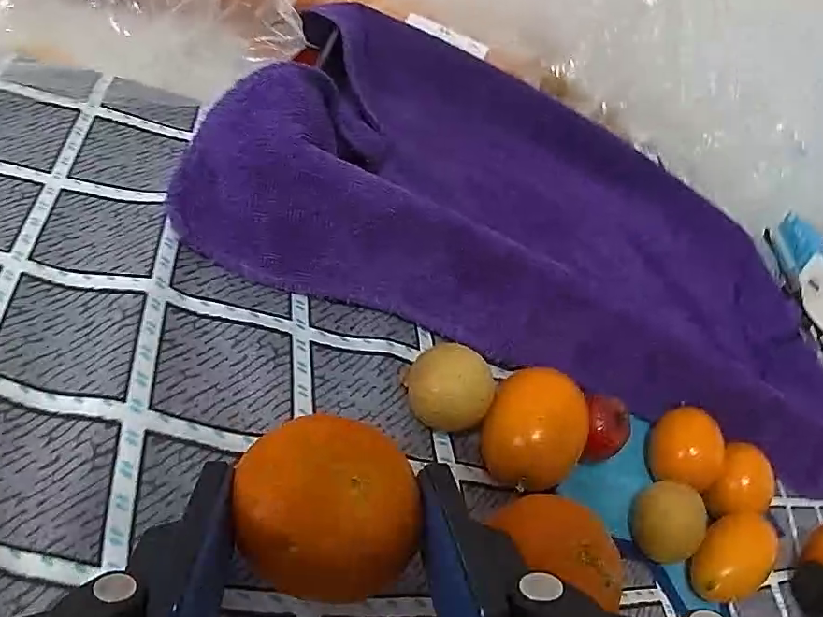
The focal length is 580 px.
### Suppose someone pokes the small red fruit seen at column 607, row 415 so it slides right in the picture; does it go toward the centre or away from the centre of the frame?
away from the centre

### From the camera's view, which side of the small red fruit seen at column 607, row 415 should I push, left or right, to slide it away from the yellowish fruit seen at column 452, row 390?
left

